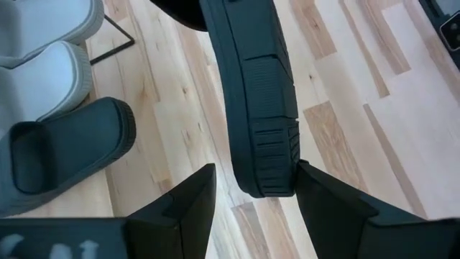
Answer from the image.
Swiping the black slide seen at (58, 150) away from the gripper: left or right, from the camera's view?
Left
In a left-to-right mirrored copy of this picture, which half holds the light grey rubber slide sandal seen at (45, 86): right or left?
Right
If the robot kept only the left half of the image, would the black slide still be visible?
Yes
